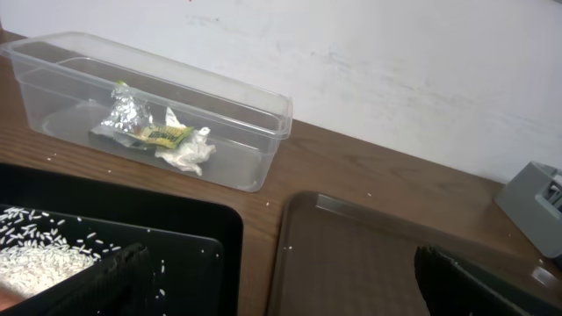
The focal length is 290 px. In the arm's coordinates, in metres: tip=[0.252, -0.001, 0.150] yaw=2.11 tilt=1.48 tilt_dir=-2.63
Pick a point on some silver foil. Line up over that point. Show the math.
Silver foil: pixel (129, 118)
Spot straight below the gripper: below the picture
Offset right in the picture ≈ -0.151 m
Offset up in the picture ≈ 0.233 m
Picture right, in the arm's axes = (cos(yaw), sin(yaw)) = (cos(2.11), sin(2.11)) = (-0.513, 0.858)
Picture up, in the arm's axes = (-sin(yaw), cos(yaw)) = (-0.858, -0.513)
Move = offset right · picture right + offset up · picture up = -0.151 · (-0.513, 0.858) + 0.233 · (-0.858, -0.513) = (-0.122, -0.249) m
Target = tip + move = (0.252, -0.001) + (-0.122, -0.249) = (0.130, -0.250) m
Distance to move = √((-0.122)² + (-0.249)²) = 0.277 m
Lined up before the move (within 0.02 m)? 0.277 ≥ 0.02, so no
